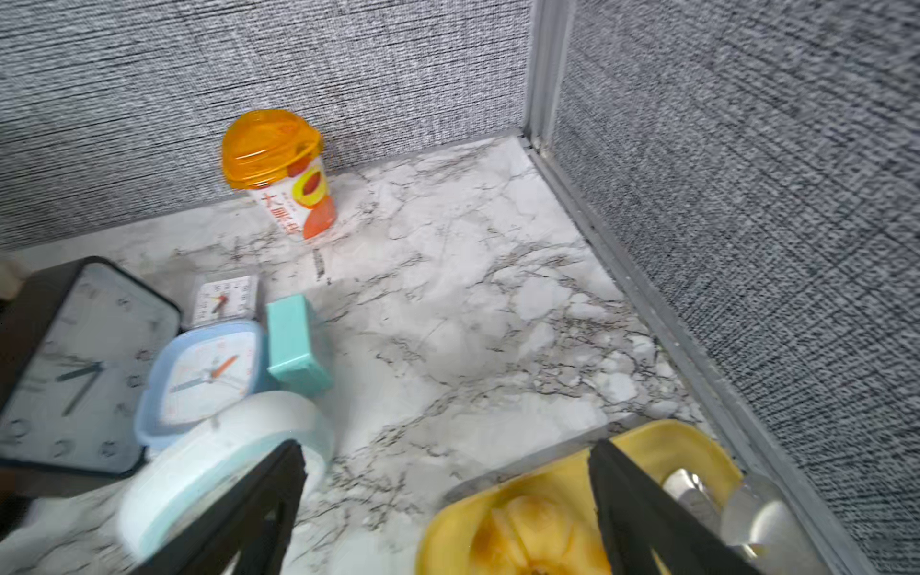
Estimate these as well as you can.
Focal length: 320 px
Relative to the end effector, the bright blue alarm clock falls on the left.
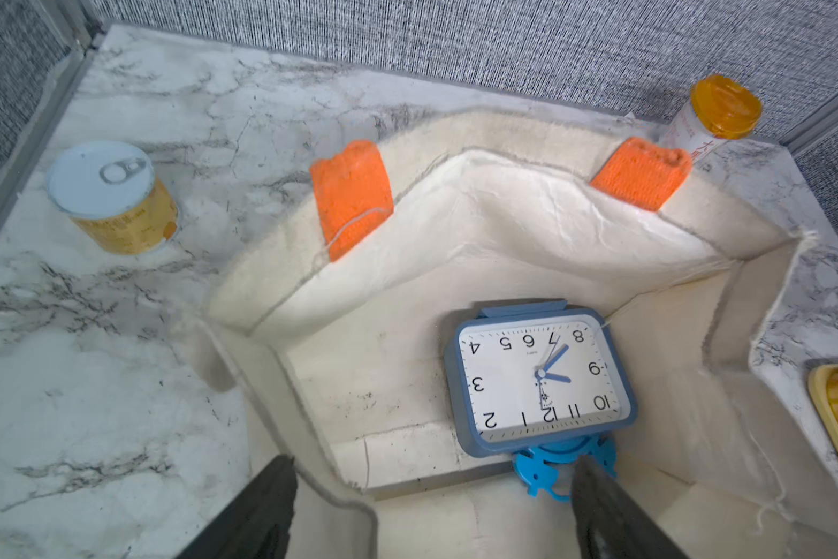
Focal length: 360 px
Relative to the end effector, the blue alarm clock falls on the right.
